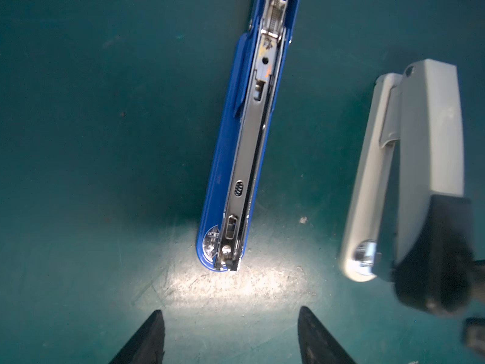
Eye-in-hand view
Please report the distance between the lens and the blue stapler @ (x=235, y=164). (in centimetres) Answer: 12 cm
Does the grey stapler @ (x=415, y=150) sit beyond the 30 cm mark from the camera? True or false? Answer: false
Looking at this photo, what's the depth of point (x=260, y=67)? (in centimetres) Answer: 12 cm
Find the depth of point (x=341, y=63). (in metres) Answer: 0.16 m
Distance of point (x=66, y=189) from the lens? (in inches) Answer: 5 in
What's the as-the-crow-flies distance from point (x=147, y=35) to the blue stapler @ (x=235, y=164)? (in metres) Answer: 0.10 m
